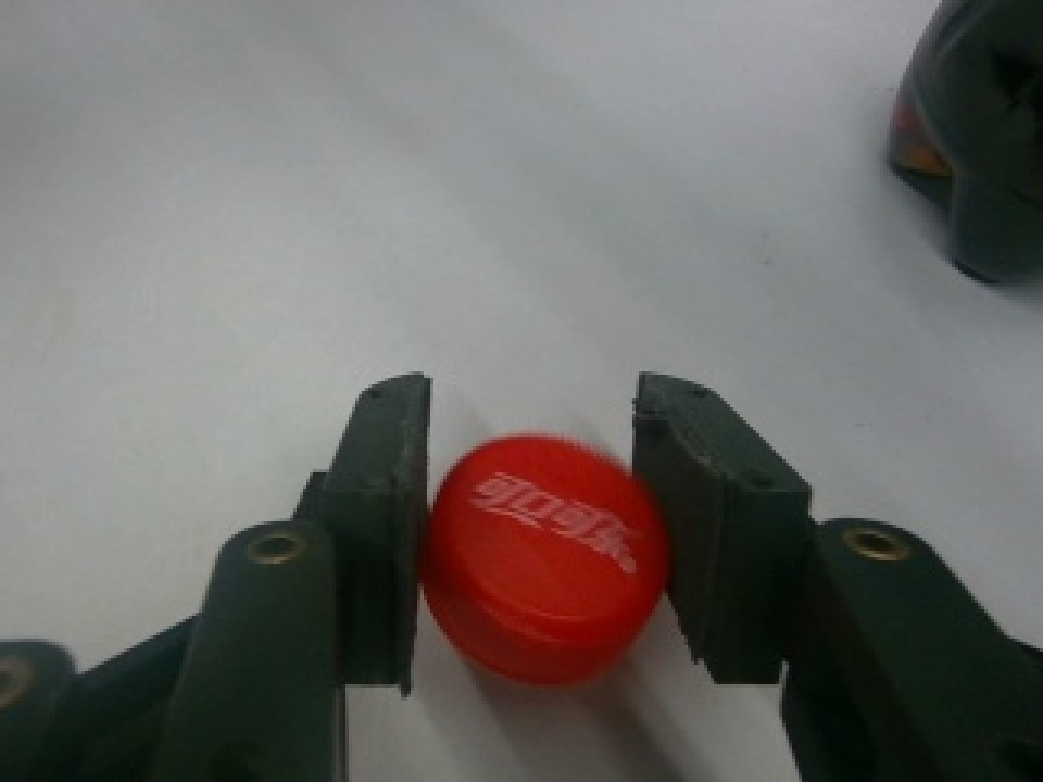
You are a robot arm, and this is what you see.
The red cap — how wide is it in reality (cm)? Answer in a sentence.
The red cap is roughly 2.4 centimetres across.
depth of the red cap
Report lengths in cm. Answer in a sentence.
Seen from the camera, the red cap lies at a depth of 7.1 centimetres.
